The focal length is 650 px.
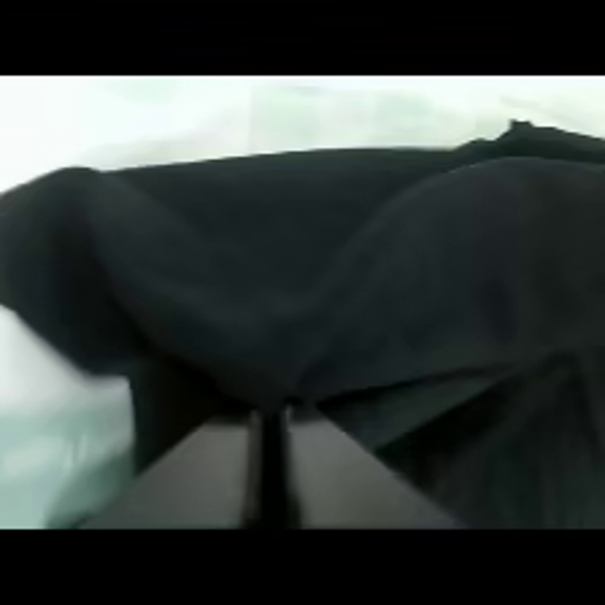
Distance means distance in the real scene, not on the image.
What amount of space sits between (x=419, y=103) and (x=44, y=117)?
20.2 centimetres

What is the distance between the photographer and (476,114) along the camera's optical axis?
1.244ft

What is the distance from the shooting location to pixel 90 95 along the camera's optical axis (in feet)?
0.841

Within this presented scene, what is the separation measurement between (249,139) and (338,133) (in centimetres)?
5.2

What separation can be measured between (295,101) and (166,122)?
69mm

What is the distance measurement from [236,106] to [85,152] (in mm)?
74

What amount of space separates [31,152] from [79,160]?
1.8 centimetres

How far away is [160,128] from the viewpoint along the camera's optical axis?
0.273 meters

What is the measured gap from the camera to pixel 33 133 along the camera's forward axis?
0.245 meters

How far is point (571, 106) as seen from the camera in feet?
1.410

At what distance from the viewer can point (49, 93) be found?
248 mm

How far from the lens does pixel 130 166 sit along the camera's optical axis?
0.870ft

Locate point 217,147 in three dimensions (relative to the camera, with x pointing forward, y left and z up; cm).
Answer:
(28.7, 2.9, 7.3)

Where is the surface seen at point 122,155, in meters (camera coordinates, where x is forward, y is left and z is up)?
(0.264, 0.065, 0.064)

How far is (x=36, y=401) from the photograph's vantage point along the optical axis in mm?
240

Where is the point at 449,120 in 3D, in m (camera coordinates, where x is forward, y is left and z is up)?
(0.367, -0.095, 0.109)

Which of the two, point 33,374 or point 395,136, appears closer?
point 33,374

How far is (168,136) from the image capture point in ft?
0.901

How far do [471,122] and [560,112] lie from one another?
8.8 centimetres
